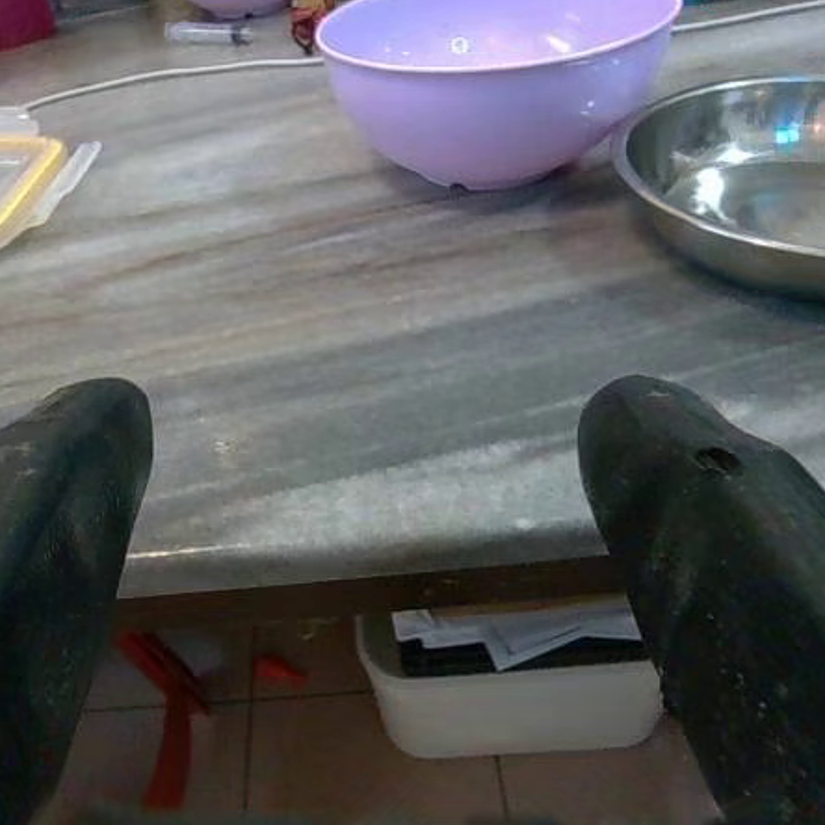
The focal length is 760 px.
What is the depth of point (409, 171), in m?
0.331
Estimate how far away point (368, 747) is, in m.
0.837
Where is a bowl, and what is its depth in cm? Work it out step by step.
Location: (508, 99)
Edge pixels: (340, 104), (666, 47)
Apparent span = sqrt((666 - 340)^2 + (104 - 47)^2) = 331 px
Actual span: about 11.8 cm
Distance = focal length * actual span / apparent span = 760 * 11.8 / 331 = 27.1 cm
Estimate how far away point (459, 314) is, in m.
0.249
